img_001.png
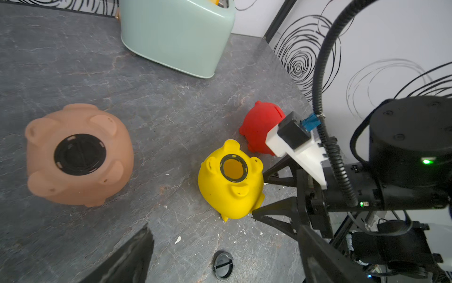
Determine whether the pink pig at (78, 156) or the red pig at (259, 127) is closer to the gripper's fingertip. the pink pig
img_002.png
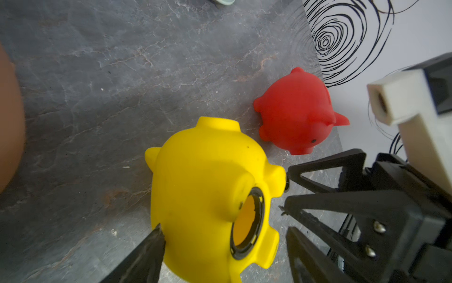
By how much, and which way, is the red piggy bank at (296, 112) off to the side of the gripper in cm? right 9.8 centimetres
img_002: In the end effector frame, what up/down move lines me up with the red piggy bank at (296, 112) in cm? up 2.5 centimetres
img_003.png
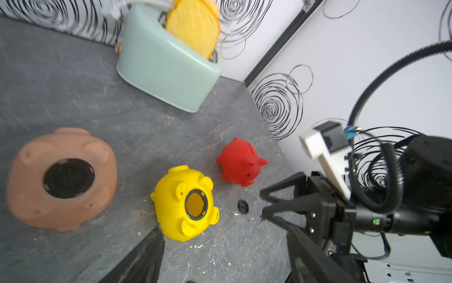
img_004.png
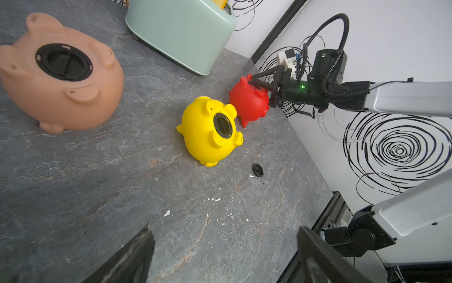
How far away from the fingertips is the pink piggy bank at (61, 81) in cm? approximately 21.0 centimetres
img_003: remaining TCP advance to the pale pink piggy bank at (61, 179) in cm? approximately 8.3 centimetres
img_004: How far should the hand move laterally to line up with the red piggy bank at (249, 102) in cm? right 6.9 centimetres
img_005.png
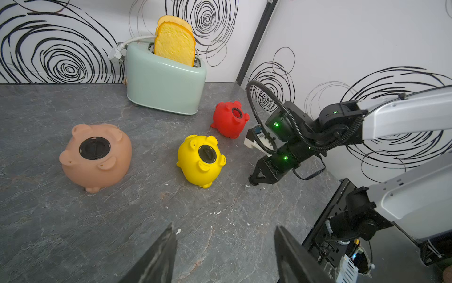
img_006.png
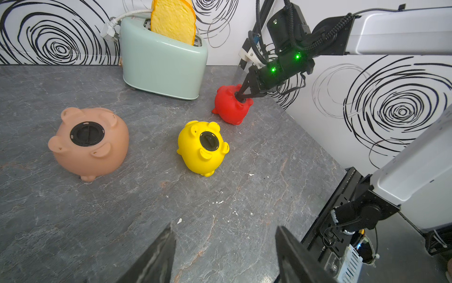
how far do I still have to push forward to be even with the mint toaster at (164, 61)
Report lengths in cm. approximately 40.7 centimetres
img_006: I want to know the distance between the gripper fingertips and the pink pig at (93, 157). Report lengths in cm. approximately 25.7 centimetres
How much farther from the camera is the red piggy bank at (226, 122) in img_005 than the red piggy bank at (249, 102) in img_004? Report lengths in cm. 8.6 centimetres
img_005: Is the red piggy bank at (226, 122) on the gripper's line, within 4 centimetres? no
